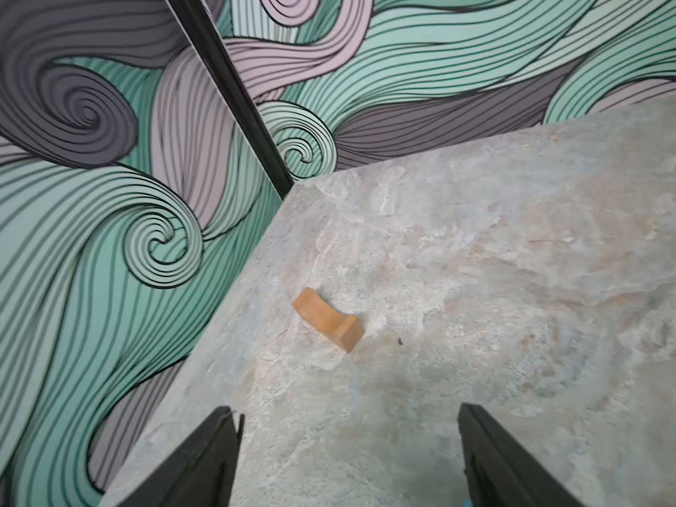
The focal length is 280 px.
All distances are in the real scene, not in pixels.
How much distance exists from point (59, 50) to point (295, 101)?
28.7 cm

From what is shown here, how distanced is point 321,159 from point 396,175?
171mm

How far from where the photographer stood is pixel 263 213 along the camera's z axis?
0.548 metres

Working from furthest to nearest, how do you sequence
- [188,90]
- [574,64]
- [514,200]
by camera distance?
1. [188,90]
2. [574,64]
3. [514,200]

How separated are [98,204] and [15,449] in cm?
22.0

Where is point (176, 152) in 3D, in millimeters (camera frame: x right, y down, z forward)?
(-222, -130, 403)

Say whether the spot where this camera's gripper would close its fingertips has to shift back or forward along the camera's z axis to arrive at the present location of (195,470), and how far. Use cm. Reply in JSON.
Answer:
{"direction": "back", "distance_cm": 2.5}

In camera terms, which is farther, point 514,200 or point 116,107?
point 116,107

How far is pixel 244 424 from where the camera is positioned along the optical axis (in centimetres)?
25.1

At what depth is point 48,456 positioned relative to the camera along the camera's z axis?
10.61 inches

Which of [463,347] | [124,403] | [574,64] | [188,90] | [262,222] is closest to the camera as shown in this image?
[463,347]

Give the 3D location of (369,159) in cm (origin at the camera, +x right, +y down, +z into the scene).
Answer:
(5.8, -16.0, 51.7)

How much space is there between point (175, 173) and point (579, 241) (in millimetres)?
471

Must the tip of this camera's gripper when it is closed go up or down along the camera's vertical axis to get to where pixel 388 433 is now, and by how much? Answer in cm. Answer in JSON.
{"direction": "down", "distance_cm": 6.9}

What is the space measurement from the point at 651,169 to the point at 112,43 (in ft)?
1.903

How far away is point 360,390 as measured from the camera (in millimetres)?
230

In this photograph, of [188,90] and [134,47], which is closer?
[134,47]

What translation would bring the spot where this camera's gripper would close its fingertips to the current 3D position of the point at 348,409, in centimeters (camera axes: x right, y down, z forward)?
(0.5, 6.4, 13.0)

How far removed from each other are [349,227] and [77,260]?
0.298 m

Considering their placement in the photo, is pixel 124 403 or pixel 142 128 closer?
pixel 124 403

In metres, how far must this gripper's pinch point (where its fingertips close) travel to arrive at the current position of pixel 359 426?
0.138

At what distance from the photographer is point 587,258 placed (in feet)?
0.752

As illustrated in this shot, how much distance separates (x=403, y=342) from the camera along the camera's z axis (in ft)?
0.803

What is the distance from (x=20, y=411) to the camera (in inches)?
10.09

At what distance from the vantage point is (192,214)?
16.41 inches

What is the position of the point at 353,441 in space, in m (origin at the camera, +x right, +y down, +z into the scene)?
(0.012, 0.130, 0.207)

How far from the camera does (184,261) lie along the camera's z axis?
1.325ft
